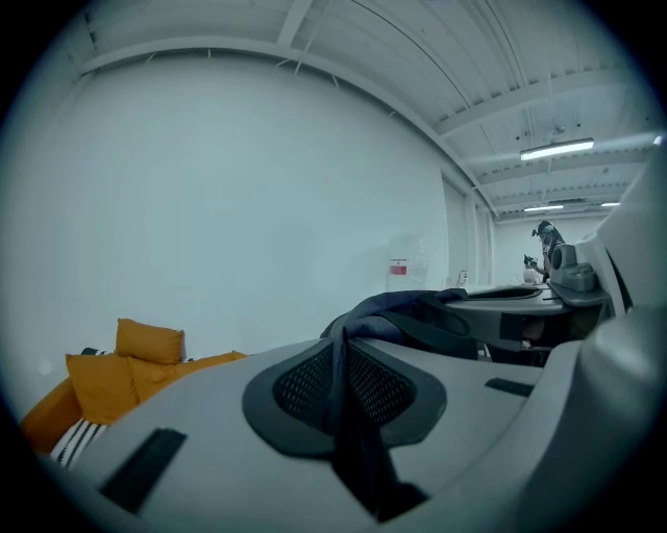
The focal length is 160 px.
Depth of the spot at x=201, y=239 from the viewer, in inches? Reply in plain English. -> From the viewpoint of this photo, the spot at x=201, y=239 is 23.5 in away.
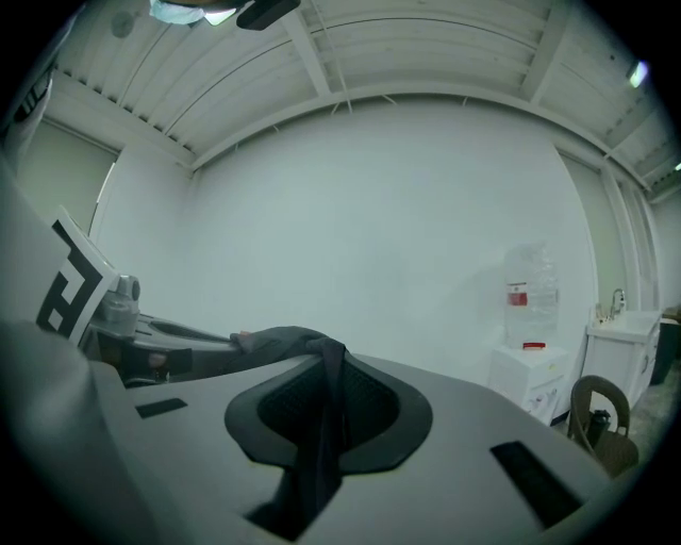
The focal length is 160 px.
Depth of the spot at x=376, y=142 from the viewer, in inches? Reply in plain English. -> From the viewpoint of this photo, the spot at x=376, y=142 is 37.0 in away.
